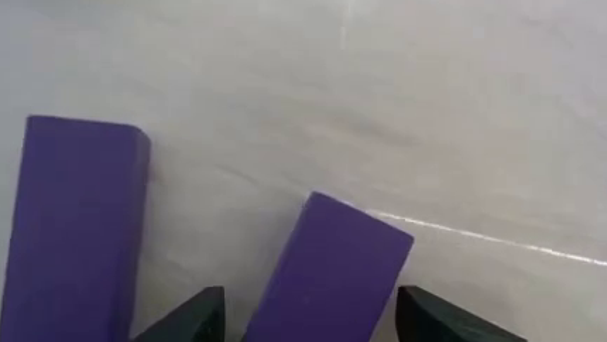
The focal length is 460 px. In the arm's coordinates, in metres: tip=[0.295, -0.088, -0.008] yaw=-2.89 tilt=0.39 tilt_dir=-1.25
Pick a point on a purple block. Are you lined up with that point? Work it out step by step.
Purple block: at (326, 297)
Going straight down, the gripper lands at: (323, 309)
Error right in the image ≈ 0.000 m
Error up in the image ≈ 0.004 m
Image right, in the arm's axes = (cos(yaw), sin(yaw)) = (cos(-2.89), sin(-2.89)) = (-0.969, -0.249)
Image up, in the arm's axes = (-sin(yaw), cos(yaw)) = (0.249, -0.969)
Move = error right * image right + error up * image up = 0.000 * (-0.969, -0.249) + 0.004 * (0.249, -0.969) = (0.001, -0.004) m
Target = tip + move = (0.295, -0.088) + (0.001, -0.004) = (0.296, -0.092) m
Length of the move = sqrt(0.001^2 + (-0.004)^2) = 0.004 m
Lined up (within 0.02 m)? 0.004 < 0.02, so yes
